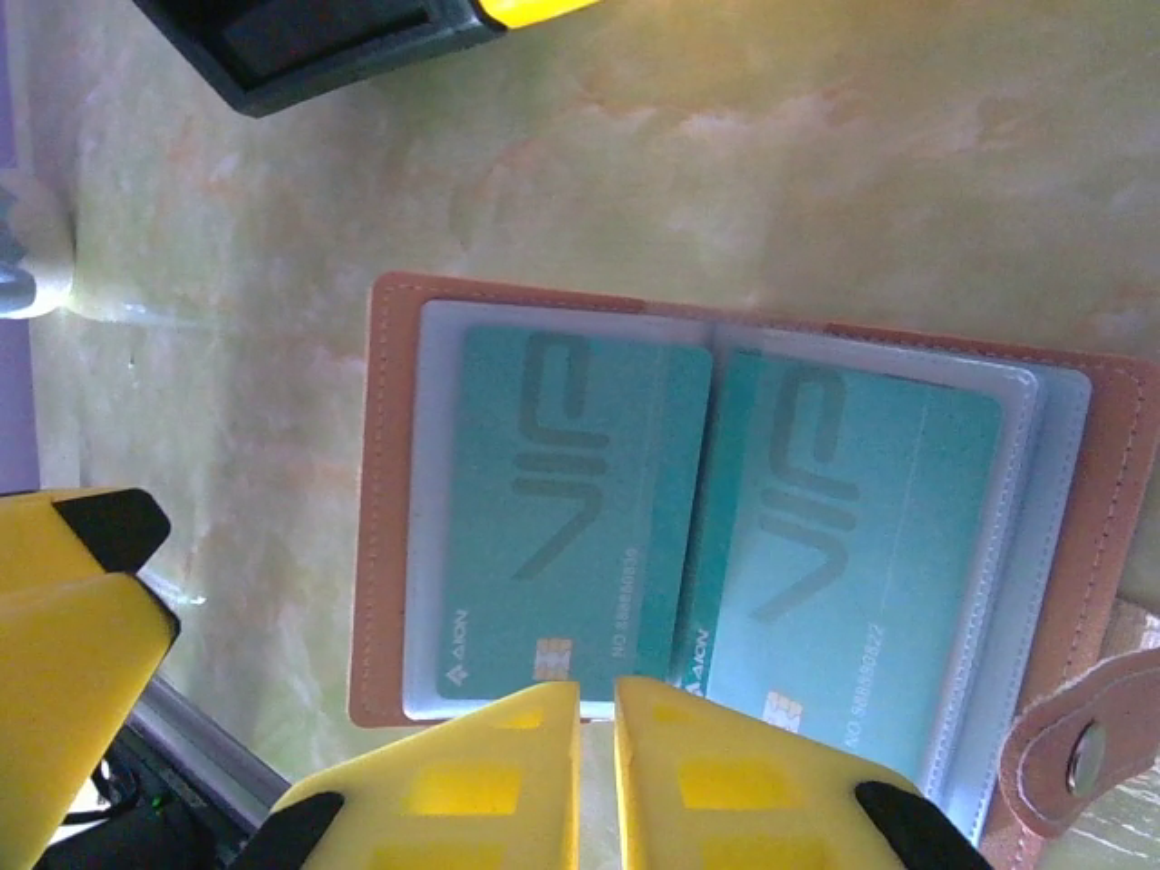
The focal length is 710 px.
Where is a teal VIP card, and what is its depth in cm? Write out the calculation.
Location: (577, 426)
Edges: (451, 509), (685, 534)
Size in pixels = sqrt((685 - 451)**2 + (534 - 509)**2) = 235 px
True size ~ 5.2 cm
Distance from the camera = focal length * true size / size in pixels = 710 * 5.2 / 235 = 15.7 cm
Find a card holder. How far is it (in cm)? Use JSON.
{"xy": [1117, 448], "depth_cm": 12.0}
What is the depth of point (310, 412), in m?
0.277
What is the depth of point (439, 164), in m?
0.219
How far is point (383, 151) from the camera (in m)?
0.234
